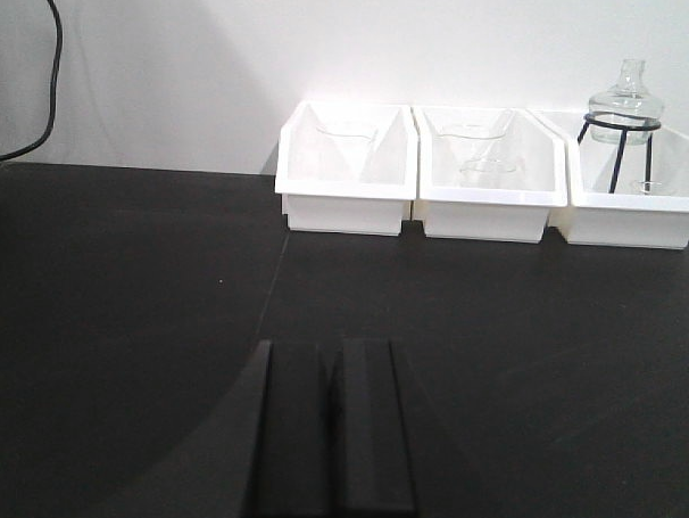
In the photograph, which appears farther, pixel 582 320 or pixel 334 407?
pixel 582 320

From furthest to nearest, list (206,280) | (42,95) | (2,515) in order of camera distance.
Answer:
(42,95)
(206,280)
(2,515)

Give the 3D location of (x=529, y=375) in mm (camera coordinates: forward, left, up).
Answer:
(424, -135, -85)

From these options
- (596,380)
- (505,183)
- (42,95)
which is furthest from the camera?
(42,95)

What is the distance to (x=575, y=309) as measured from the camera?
0.514 m

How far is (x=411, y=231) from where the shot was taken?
0.662 metres

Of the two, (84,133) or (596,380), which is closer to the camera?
(596,380)

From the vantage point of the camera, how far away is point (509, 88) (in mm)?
776

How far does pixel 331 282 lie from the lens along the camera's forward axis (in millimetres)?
538

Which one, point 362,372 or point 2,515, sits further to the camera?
point 2,515

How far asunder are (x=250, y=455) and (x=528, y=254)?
0.579 m

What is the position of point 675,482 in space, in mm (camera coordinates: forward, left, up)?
(339, -192, -129)

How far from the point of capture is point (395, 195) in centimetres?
60.5

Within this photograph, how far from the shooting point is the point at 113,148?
829 mm

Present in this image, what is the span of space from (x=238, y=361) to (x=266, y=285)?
4.72 inches

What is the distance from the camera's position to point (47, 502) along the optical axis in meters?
0.305

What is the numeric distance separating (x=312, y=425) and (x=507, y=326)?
0.421 meters

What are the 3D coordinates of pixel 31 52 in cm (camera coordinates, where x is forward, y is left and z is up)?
(76.6, 43.4, 28.6)

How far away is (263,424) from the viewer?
0.087 meters

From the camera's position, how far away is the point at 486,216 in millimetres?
628

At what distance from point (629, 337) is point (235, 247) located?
0.380 metres

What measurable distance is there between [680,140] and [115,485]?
687 mm

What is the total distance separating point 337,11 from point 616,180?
0.405 metres
